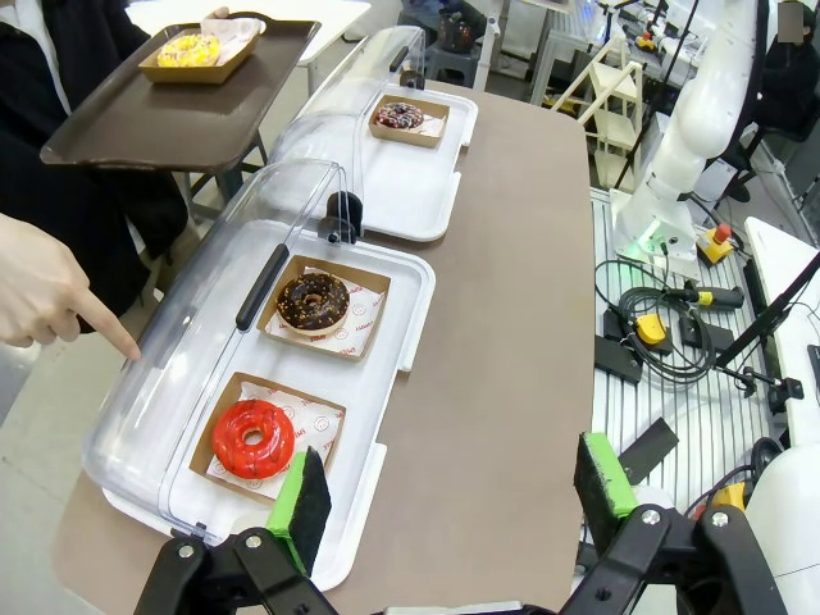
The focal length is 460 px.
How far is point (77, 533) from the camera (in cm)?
39.8
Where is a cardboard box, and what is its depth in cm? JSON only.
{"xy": [379, 131], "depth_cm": 83.3}
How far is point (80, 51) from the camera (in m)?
0.424
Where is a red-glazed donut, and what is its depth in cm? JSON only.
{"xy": [260, 460], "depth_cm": 45.6}
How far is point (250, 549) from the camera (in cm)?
10.0
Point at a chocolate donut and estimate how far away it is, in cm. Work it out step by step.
Pixel: (314, 300)
Edges: (277, 304), (347, 304)
Apparent size = 347 − 277 = 70 px
True size ≈ 9.2 cm
Depth = focal length × true size ÷ apparent size = 460 × 9.2 ÷ 70 = 60.5 cm
